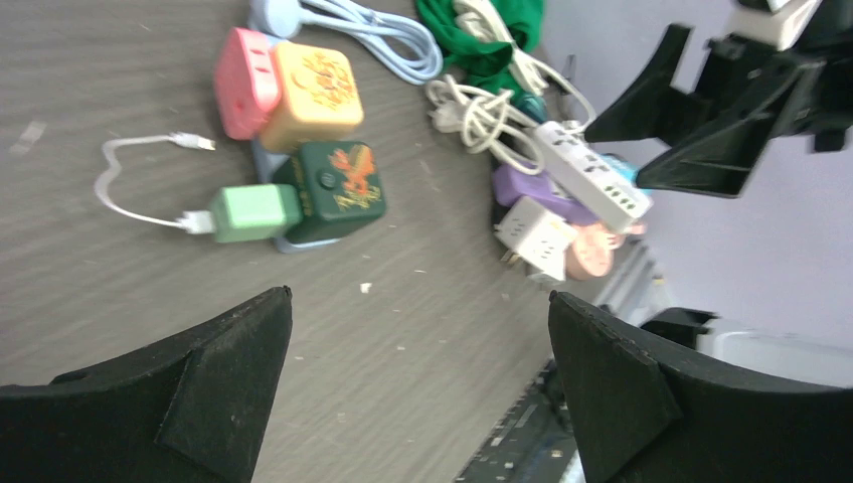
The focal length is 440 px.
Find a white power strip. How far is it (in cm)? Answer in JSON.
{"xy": [578, 170], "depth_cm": 50.6}
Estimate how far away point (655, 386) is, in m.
0.08
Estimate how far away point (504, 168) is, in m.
0.51
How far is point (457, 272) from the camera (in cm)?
45.4
